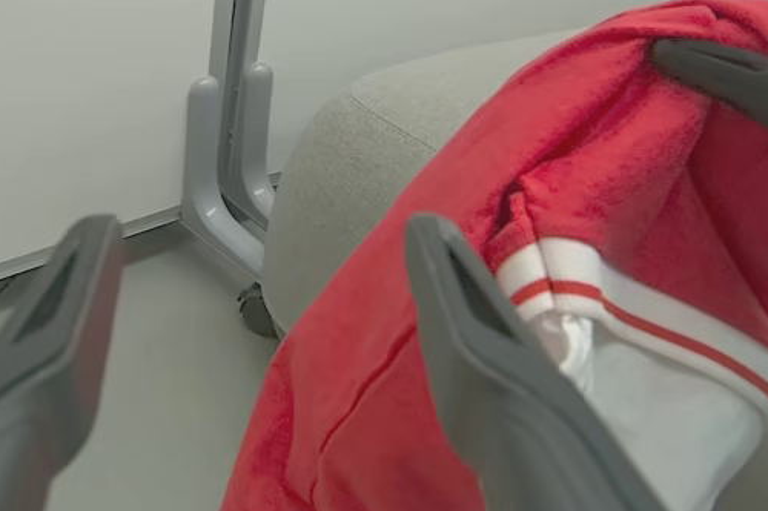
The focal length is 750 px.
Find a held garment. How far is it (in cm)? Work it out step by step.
Location: (612, 178)
Edges: (418, 175), (754, 448)
Size in the image = √((754 − 418)² + (448 − 175)²) = 433 px
Physical size ≈ 12.1 cm
Depth = focal length × physical size ÷ size in the image = 750 × 12.1 ÷ 433 = 21.0 cm
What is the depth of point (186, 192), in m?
0.886
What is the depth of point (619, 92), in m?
0.201
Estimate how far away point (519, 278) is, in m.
0.183
